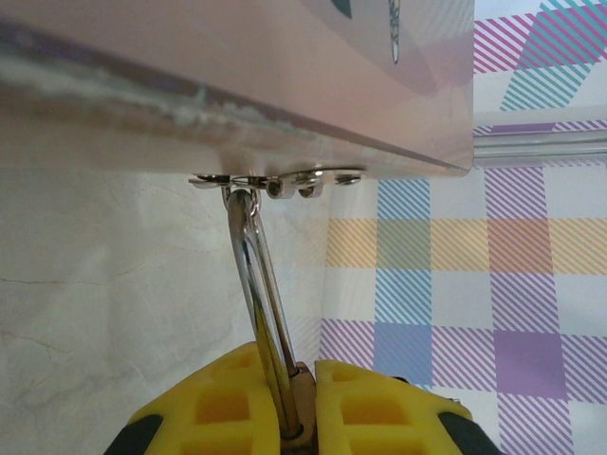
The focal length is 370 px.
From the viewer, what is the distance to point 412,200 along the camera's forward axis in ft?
2.12

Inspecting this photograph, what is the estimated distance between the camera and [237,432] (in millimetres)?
58

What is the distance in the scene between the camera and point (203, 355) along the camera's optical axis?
0.23 meters

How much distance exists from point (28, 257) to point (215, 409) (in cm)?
9.2

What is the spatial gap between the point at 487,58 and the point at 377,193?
0.27 meters

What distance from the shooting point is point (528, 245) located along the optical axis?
0.58 m

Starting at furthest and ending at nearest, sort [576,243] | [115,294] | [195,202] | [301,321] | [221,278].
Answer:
[576,243] → [301,321] → [221,278] → [195,202] → [115,294]

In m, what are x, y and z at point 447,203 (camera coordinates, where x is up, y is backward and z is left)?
(0.043, -0.628, -0.252)

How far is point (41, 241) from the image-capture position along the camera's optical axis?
12.4cm

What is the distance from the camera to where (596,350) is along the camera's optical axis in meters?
0.51

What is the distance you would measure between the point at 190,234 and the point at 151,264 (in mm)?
38

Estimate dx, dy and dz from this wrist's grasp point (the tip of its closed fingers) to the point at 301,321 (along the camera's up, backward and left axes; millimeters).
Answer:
(-77, -356, -3)

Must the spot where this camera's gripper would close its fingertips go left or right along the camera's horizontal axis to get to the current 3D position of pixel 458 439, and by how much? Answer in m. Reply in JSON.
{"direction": "right", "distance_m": 0.023}

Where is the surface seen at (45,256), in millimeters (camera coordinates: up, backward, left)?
(-9, -126, 86)

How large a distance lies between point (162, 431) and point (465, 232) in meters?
0.62

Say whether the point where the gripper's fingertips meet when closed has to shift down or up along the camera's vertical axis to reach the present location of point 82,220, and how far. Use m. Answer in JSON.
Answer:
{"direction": "up", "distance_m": 0.038}

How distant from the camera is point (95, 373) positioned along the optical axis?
5.77 inches

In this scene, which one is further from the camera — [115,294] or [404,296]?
[404,296]

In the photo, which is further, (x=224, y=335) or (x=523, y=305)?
(x=523, y=305)

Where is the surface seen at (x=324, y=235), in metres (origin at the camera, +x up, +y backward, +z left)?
(-0.011, -0.577, -0.041)

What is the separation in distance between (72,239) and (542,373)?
2.001 feet

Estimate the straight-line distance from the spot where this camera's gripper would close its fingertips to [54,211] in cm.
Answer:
10.2

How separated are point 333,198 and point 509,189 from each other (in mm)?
294

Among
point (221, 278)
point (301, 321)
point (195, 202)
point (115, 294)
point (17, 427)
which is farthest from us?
point (301, 321)

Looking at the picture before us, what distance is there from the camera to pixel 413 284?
602 millimetres

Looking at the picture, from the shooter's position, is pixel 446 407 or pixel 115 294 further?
pixel 115 294

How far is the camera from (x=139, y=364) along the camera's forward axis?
0.17 meters
